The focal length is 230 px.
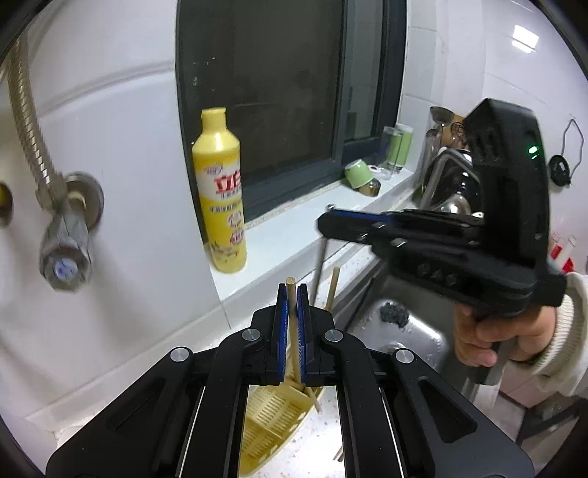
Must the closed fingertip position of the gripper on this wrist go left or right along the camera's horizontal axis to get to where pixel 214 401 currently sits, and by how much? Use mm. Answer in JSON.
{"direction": "left", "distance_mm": 20}

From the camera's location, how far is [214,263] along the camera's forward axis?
36.5 cm

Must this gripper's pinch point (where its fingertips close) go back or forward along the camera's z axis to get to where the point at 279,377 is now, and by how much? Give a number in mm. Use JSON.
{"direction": "back", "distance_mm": 61}

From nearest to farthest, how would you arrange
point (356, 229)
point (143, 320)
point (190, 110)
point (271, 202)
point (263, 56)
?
point (356, 229)
point (143, 320)
point (190, 110)
point (263, 56)
point (271, 202)

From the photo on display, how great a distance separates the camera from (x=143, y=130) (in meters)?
0.14

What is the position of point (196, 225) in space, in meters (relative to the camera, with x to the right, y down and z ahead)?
(-0.097, -0.014, 0.224)

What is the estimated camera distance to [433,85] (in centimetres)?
54.5

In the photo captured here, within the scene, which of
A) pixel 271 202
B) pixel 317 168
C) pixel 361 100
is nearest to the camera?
pixel 271 202

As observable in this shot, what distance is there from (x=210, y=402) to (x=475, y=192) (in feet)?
3.04

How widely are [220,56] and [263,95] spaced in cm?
11.0

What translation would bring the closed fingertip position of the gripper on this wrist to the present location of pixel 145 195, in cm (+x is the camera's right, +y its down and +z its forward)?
(-12.5, -7.2, 3.5)

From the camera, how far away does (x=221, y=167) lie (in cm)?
24.0

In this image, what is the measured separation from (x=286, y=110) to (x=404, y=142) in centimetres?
45.7

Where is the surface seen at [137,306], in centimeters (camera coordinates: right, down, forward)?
(-17.1, 7.6, 20.5)

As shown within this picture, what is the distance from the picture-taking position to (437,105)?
0.63 metres

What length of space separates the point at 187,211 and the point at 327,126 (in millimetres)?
408

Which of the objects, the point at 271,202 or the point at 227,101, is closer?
the point at 227,101

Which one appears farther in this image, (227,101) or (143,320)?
(227,101)

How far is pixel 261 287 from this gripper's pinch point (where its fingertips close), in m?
0.25

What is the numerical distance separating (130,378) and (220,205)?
0.30 m

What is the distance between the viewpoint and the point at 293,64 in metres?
0.33

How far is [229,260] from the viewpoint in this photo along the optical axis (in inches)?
13.24

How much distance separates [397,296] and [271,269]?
493mm

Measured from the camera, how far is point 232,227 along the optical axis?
0.989 feet

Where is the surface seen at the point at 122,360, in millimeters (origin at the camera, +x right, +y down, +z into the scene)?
(-227, 165, 211)

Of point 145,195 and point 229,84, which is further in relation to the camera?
point 229,84

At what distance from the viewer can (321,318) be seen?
94 mm
